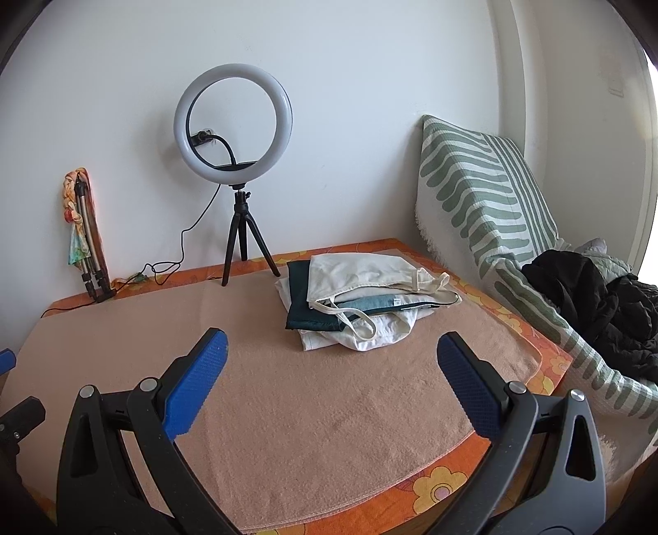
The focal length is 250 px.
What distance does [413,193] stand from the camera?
0.777 meters

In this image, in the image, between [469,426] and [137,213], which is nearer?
[469,426]

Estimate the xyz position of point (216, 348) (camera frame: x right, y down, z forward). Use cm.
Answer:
(-4.9, 3.9, 9.6)

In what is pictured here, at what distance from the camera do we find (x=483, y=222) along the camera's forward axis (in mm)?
560

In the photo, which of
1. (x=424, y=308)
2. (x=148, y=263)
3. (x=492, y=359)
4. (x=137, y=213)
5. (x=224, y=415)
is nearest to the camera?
(x=224, y=415)

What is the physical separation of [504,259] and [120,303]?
3.036 ft

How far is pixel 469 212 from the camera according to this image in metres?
0.599

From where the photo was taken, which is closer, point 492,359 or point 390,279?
point 492,359

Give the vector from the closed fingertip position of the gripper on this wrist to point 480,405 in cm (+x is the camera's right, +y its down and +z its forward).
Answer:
(5.0, 1.3, -6.5)

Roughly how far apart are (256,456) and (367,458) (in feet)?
0.390

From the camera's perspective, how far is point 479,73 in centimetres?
67.2

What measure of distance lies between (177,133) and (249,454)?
1.805 feet

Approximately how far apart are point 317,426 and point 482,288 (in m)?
0.528

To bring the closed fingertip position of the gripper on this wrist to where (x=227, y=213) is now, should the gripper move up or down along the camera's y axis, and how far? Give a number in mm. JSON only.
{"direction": "up", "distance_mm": 151}

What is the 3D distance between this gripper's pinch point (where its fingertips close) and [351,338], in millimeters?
234

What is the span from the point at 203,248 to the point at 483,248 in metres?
0.718

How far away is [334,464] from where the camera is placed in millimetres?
199

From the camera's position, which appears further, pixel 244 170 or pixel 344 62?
pixel 344 62

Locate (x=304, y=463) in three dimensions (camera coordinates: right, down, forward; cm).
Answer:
(-2.8, 21.4, 20.0)

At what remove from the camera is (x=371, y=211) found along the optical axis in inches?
29.33

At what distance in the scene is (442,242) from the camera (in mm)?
670

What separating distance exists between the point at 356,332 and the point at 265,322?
16.2 cm

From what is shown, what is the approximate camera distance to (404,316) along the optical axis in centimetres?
38.9

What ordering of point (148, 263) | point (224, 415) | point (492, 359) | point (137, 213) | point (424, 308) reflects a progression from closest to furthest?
point (224, 415), point (492, 359), point (424, 308), point (137, 213), point (148, 263)

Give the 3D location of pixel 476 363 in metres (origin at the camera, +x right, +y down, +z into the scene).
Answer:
(0.054, 0.039, 0.077)

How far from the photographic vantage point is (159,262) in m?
0.552

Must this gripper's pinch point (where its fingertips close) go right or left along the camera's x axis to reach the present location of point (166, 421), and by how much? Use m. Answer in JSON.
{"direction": "left", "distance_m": 0.051}
